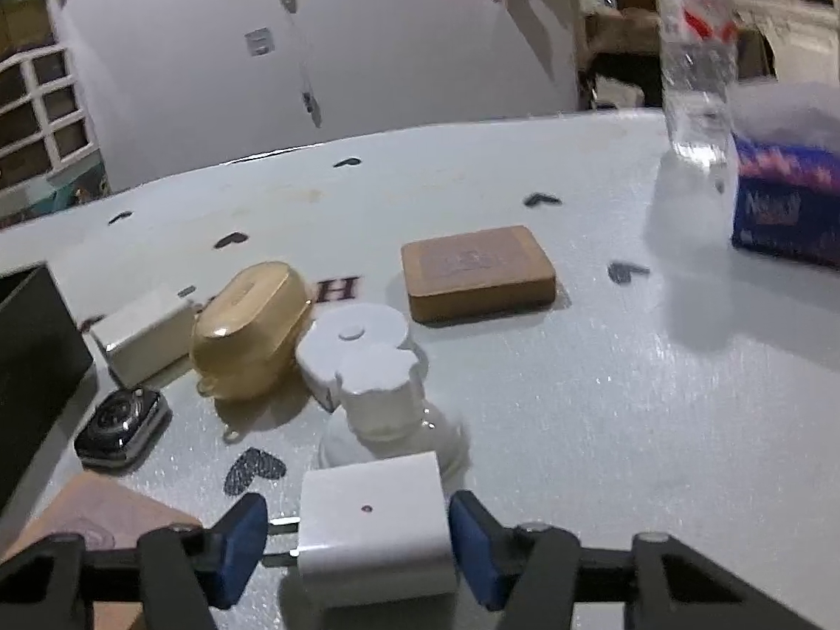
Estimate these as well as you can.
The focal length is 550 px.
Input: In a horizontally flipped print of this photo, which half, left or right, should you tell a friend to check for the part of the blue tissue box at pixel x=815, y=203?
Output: Left
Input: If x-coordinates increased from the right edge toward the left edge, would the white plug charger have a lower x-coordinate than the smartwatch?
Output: Yes
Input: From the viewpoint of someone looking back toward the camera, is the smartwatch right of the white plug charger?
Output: Yes
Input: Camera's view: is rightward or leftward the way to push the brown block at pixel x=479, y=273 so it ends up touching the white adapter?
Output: Leftward
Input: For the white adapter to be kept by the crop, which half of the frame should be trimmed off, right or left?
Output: Right
